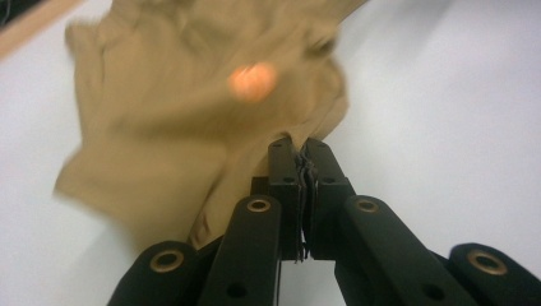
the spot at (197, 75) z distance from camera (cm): 22.3
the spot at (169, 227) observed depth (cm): 17.6
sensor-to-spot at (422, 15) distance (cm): 25.2
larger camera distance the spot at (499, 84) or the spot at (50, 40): spot at (50, 40)
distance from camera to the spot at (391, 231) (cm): 6.3
